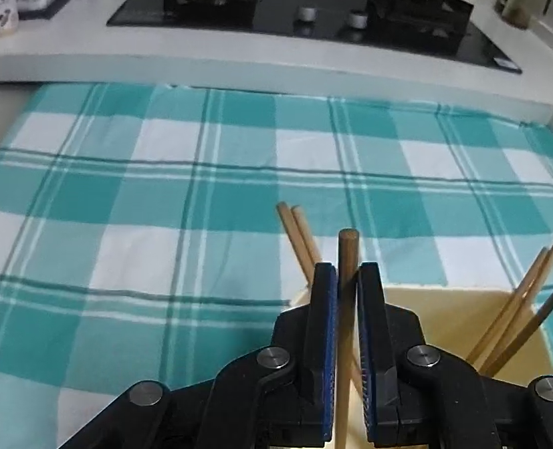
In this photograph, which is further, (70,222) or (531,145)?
(531,145)

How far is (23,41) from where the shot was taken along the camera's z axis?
20.04 inches

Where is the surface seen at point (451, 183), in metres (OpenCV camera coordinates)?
(0.219, -0.049, 0.485)

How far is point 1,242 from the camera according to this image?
0.35 meters

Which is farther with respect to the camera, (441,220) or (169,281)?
(441,220)

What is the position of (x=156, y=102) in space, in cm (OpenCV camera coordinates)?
(-16.4, -15.6, 51.8)

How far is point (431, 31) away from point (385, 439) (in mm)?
794

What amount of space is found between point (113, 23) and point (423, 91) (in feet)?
1.63

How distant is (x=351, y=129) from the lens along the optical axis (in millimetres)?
533

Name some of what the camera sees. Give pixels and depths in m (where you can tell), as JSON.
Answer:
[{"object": "chopstick", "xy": [346, 263], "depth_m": 0.116}, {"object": "cream square container", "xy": [530, 333], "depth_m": 0.205}, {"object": "tablecloth", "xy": [159, 210], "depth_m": 0.408}, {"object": "black hob", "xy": [306, 6]}]

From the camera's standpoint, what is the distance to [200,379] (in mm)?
303

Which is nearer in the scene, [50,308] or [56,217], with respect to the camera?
[50,308]

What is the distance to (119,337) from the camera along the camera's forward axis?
0.32 metres

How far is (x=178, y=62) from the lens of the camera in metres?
0.52

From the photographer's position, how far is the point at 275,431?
68 millimetres

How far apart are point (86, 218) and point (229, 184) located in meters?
0.16

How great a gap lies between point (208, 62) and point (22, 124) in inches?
10.76

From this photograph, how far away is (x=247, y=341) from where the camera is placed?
0.33 meters
